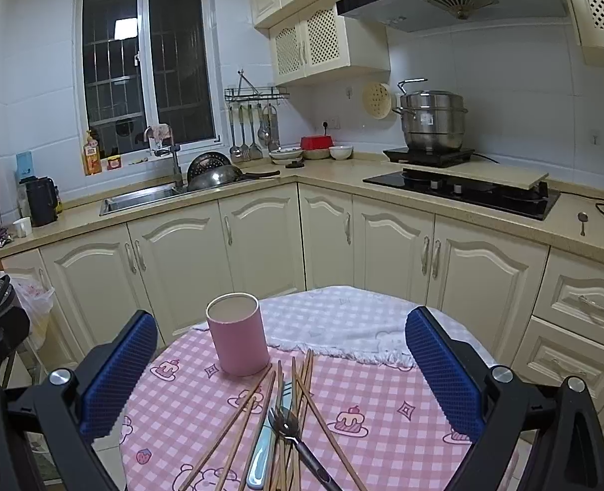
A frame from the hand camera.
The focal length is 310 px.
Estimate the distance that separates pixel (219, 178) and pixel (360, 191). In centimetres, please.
about 71.1 cm

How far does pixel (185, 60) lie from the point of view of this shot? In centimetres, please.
about 161.1 cm

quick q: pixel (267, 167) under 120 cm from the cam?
no

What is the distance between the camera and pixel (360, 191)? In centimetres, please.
about 119.3 cm

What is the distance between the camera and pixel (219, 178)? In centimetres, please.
about 147.5 cm

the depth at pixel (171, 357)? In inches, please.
about 19.0 in

